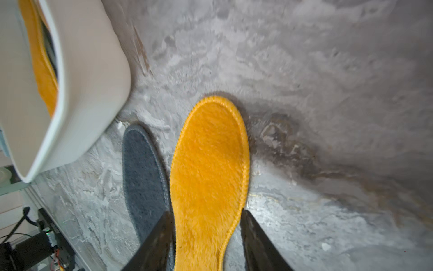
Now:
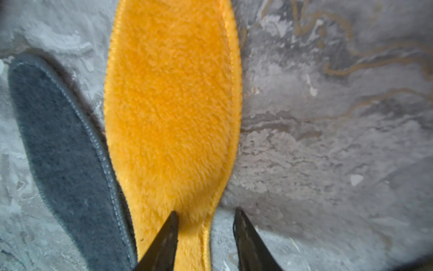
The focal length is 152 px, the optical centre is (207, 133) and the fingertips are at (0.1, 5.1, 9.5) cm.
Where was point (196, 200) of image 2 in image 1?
[217, 231]
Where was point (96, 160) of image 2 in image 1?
[161, 189]
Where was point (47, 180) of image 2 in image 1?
[131, 193]
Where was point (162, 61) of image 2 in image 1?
[206, 149]
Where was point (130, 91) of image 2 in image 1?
[187, 159]
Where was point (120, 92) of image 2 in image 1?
[181, 159]
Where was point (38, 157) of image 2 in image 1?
[129, 179]
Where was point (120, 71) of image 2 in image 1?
[183, 148]
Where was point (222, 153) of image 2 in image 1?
[234, 207]
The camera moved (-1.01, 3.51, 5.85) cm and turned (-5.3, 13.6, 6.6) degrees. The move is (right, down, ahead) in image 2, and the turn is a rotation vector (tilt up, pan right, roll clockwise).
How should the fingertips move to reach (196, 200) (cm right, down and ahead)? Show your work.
Same point in image 1: (217, 231)
Lens distortion: small, but non-square pixels can throw off triangulation
Depth by eye ≈ 9.0 cm
Right of the camera ≈ -0.6 cm
Down from the camera ≈ 3.7 cm
From the fingertips = (right, down, depth) - fingertips = (-0.6, 3.7, 9.0) - (0.1, 5.1, 9.5) = (-0.7, -1.4, -0.5) cm
If I closed now, would that point be between the fingertips? maybe
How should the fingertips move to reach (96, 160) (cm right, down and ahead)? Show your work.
Same point in image 1: (161, 189)
Lens distortion: small
Without the rotation = (161, 189) rotated by (5.3, -13.6, -6.6) degrees = (127, 186)
Parallax in x = 127 - 96 = 31 px
Pixels from centre = 127 - 207 = -80 px
Depth = (focal length · move right - pixels from centre · move ahead) / parallax = (152 · (-1.01) - (-80) · 5.85) / 31 = (-153.52 - (-468)) / 31 = 314.48 / 31 = 10.1 cm
Right of the camera = (x - centre x) · depth / focal length = (96 - 207) · 10.1 / 152 = -7.4 cm
Down from the camera = (y - centre y) · depth / focal length = (160 - 133) · 10.1 / 152 = 1.8 cm
From the fingertips = (right, down, depth) - fingertips = (-7.4, 1.8, 10.1) - (0.1, 5.1, 9.5) = (-7.5, -3.3, 0.6) cm
If I closed now, would that point be between the fingertips? no
